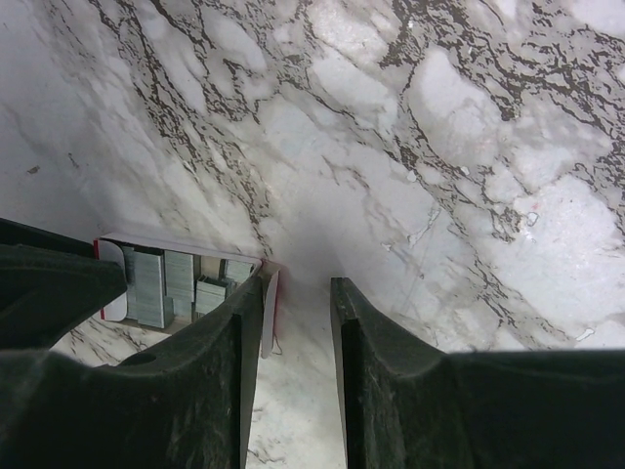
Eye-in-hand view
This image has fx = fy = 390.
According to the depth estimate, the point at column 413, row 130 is thirteen centimetres from the camera.
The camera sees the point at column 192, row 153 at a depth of fourteen centimetres.
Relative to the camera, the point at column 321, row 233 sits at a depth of fifteen centimetres.
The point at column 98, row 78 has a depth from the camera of fourteen centimetres.
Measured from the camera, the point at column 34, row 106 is fifteen centimetres away.
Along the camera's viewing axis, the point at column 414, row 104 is thirteen centimetres out.
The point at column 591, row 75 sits eleven centimetres from the camera.
